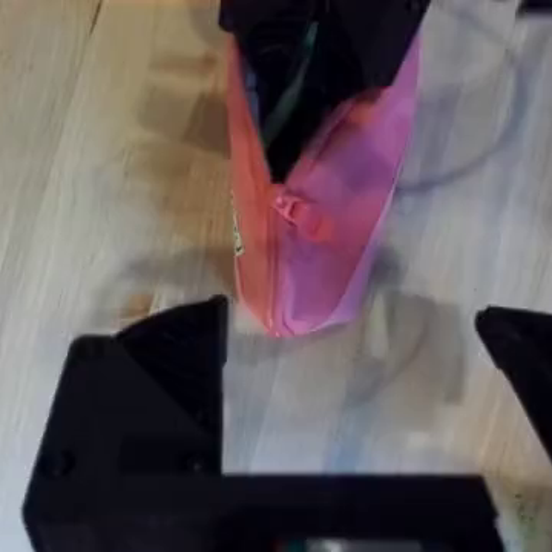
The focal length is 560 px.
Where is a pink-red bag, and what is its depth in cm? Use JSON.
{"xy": [310, 220], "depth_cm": 28.9}
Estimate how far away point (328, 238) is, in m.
0.303
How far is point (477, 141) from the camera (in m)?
0.367
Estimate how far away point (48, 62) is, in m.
0.386
